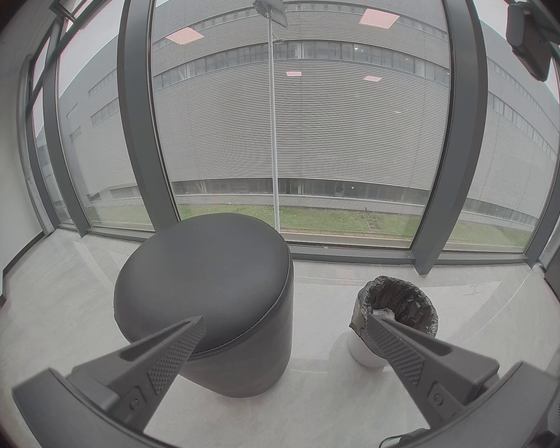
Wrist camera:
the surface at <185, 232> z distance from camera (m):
0.320
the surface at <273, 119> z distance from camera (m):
0.650
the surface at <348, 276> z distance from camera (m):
0.774
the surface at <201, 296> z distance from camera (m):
0.191
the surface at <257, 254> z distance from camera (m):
0.263
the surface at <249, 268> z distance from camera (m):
0.235
